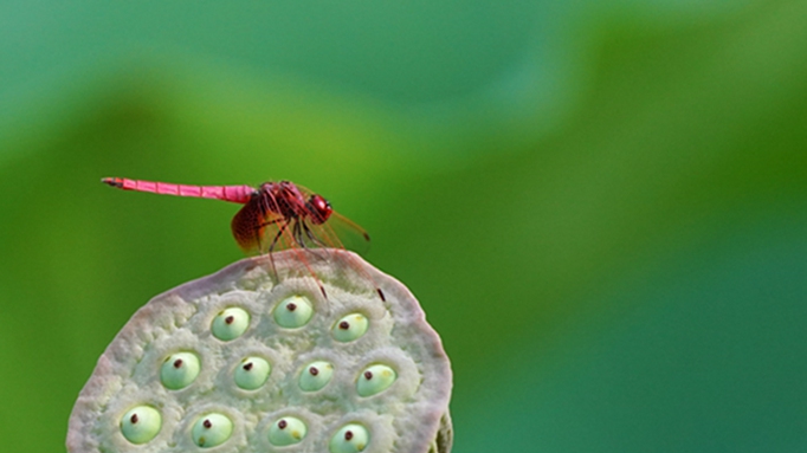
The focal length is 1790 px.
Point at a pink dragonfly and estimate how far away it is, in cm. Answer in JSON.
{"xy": [275, 218], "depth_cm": 30.0}
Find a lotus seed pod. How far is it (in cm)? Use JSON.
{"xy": [266, 432], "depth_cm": 27.9}
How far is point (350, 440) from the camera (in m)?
0.267
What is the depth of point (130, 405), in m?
0.286
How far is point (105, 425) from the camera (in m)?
0.284
